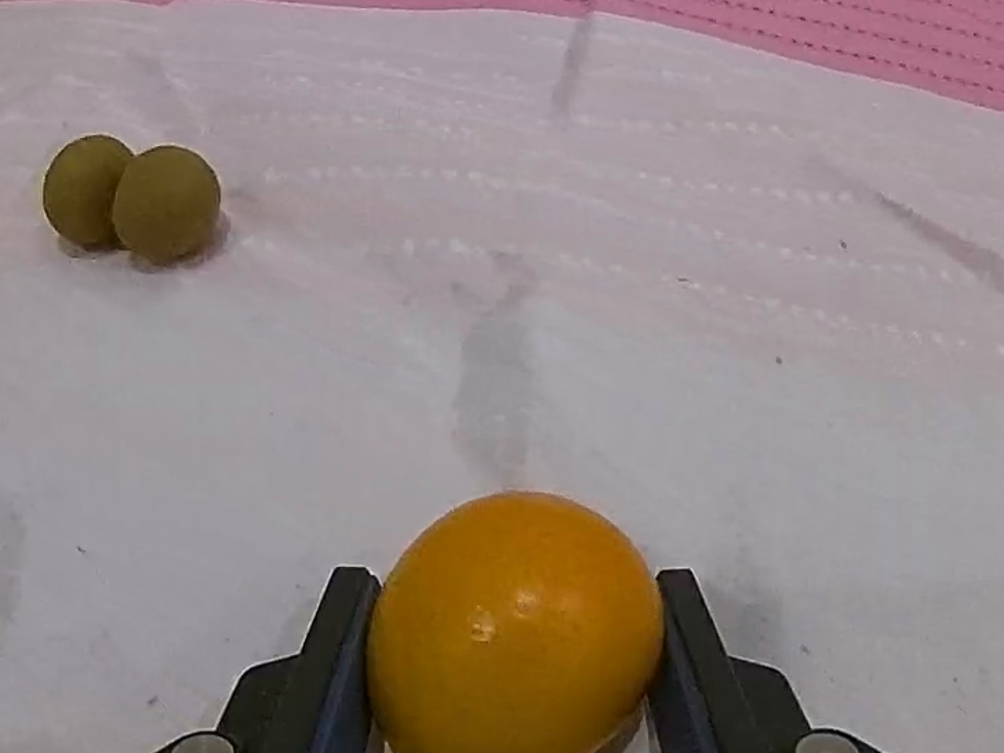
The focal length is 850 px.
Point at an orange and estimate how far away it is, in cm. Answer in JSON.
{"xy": [519, 659], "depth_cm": 9.3}
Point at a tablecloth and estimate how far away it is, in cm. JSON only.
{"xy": [792, 297], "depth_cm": 17.0}
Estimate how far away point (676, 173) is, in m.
0.195
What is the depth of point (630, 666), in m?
0.098
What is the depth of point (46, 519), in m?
0.134
